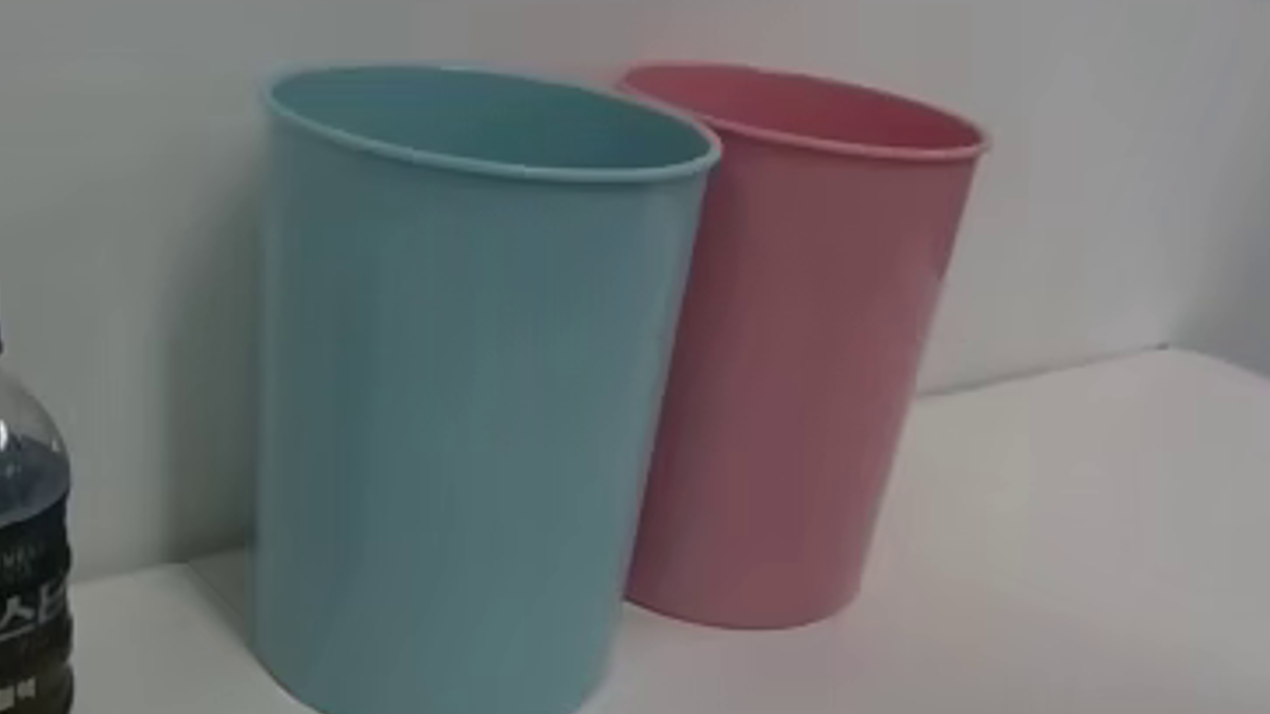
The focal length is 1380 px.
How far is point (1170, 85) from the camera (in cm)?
92.4
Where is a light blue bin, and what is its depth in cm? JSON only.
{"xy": [467, 348], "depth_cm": 44.8}
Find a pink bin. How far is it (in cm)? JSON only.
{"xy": [823, 246], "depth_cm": 53.9}
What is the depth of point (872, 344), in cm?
57.0
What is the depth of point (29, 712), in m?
0.425
